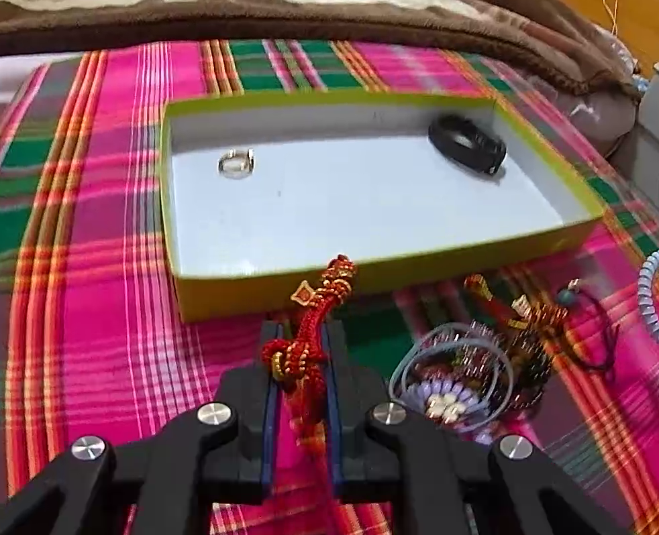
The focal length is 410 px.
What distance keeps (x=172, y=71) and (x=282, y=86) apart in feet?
0.339

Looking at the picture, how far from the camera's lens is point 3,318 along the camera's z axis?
0.509 feet

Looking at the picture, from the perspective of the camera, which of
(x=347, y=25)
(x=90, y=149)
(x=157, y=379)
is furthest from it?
(x=347, y=25)

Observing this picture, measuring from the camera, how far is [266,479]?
0.220 ft

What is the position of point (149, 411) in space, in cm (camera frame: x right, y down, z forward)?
(-7.2, 6.1, 15.1)

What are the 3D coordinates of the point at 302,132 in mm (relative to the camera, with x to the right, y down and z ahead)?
(-19, -97, 286)

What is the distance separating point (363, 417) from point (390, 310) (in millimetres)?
128

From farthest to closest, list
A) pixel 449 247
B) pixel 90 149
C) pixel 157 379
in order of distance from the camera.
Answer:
pixel 90 149, pixel 449 247, pixel 157 379

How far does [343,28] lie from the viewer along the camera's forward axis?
0.517m

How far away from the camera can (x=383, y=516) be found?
0.142m

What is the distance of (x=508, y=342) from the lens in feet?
0.610

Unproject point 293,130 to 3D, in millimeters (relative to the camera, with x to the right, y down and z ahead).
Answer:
(-25, -98, 283)

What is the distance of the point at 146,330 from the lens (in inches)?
6.83

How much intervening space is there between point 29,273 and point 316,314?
15.9cm

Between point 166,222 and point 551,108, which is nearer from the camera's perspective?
point 166,222

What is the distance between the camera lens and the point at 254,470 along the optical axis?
68 millimetres

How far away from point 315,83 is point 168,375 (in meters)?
0.288

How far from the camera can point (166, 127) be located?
0.757 feet

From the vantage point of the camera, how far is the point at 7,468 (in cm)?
11.6

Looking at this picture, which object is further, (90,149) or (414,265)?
(90,149)

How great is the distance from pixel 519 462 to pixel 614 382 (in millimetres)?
194

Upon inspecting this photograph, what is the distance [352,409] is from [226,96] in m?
0.232
